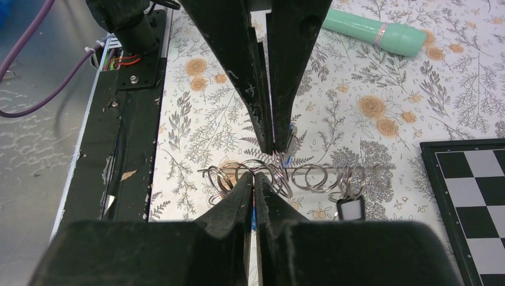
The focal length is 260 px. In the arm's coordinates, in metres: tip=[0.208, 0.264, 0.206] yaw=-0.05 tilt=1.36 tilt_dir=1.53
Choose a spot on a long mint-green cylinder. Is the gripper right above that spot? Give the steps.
Long mint-green cylinder: pixel (402, 41)
Going straight down, the gripper lands at: (267, 233)
Error right in the image ≈ 0.224 m
Error up in the image ≈ 0.282 m
Image right, in the arm's axes = (cos(yaw), sin(yaw)) = (cos(-0.05), sin(-0.05)) = (0.999, -0.050)
Image up, in the arm's axes = (-sin(yaw), cos(yaw)) = (0.050, 0.999)
Move = error right * image right + error up * image up = 0.224 * (0.999, -0.050) + 0.282 * (0.050, 0.999) = (0.238, 0.271) m
Target = tip + move = (0.208, 0.264) + (0.238, 0.271) = (0.446, 0.535) m
Length of the move = sqrt(0.238^2 + 0.271^2) = 0.361 m
Lined up (within 0.02 m)? 0.361 >= 0.02, so no
